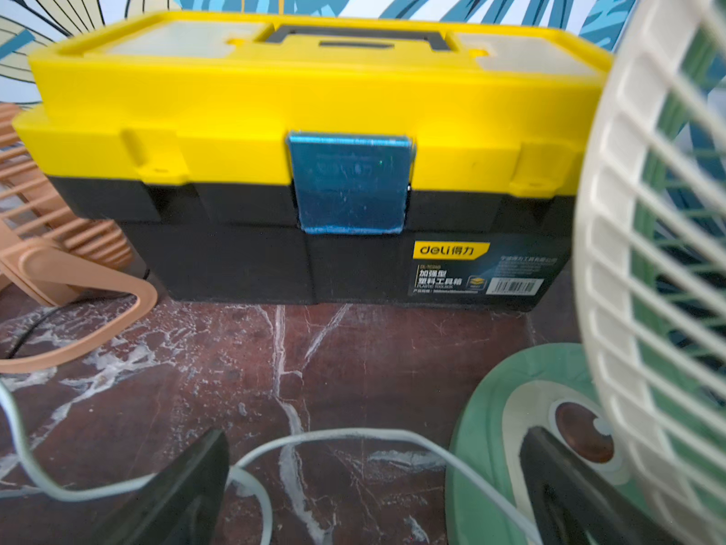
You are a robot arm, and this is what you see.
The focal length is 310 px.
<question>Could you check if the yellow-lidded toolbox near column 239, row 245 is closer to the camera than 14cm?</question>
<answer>No.</answer>
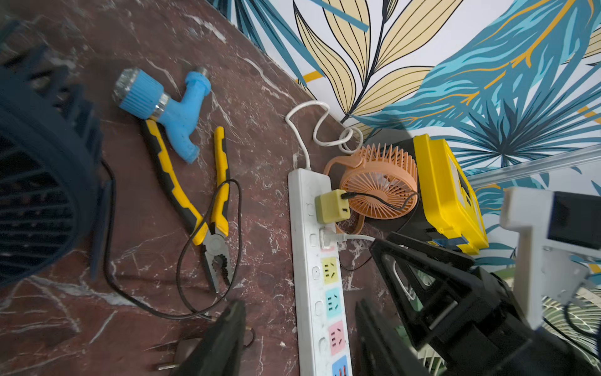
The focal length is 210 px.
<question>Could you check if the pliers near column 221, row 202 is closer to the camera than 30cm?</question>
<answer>Yes.</answer>
